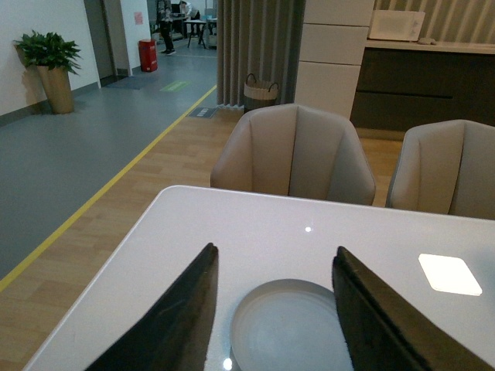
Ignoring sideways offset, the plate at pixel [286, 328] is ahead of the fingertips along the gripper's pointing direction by 22 centimetres.
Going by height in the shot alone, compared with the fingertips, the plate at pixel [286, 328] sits lower.
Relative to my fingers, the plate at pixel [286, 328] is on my right.
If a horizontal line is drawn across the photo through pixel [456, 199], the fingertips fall below it.
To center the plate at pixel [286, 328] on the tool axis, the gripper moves 5 centimetres right and 35 centimetres down.
